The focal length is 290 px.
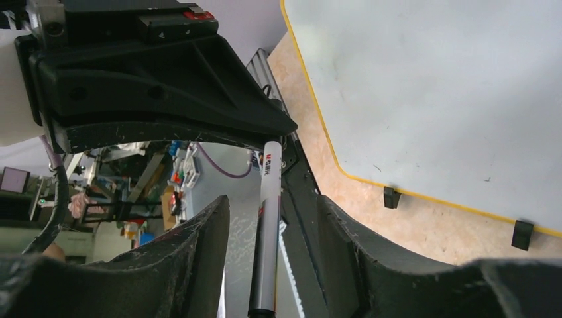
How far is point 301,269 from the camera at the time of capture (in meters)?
0.510

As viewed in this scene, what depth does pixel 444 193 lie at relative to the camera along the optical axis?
0.325 m

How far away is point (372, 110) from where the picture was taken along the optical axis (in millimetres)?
334

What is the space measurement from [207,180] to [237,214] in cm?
22.4

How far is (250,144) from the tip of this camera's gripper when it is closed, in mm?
42

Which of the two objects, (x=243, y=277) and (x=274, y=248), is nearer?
(x=274, y=248)

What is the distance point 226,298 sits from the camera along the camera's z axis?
0.668 meters

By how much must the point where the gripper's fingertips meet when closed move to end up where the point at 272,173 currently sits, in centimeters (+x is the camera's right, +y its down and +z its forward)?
(-0.1, -1.4, 0.2)

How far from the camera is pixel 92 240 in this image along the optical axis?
4.026m

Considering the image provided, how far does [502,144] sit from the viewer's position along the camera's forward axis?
0.808 feet

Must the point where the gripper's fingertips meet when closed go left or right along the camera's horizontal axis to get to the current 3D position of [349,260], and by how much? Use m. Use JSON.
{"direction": "right", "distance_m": 0.022}

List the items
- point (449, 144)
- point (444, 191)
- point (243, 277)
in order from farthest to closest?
point (243, 277), point (444, 191), point (449, 144)

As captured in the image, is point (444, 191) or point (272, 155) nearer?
point (272, 155)

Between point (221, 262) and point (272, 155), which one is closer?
point (221, 262)

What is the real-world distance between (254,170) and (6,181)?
3481 mm

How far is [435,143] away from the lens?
296mm

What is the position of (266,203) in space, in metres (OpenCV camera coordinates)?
(-0.007, 0.020, 0.137)

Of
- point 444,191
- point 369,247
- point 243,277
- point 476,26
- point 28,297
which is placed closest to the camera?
point 28,297

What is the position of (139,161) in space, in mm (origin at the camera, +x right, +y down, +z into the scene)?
(-1668, 11, 3354)

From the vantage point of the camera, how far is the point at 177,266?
68 millimetres

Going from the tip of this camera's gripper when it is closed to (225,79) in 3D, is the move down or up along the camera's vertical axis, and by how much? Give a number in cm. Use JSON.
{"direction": "up", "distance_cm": 7.2}

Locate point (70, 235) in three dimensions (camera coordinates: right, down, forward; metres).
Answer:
(-2.852, 1.008, 3.833)

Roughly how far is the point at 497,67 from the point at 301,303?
1.443ft

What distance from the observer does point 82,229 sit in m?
3.919

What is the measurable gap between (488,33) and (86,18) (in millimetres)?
254

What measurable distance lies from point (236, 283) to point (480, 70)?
611mm

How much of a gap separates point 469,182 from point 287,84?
473 mm
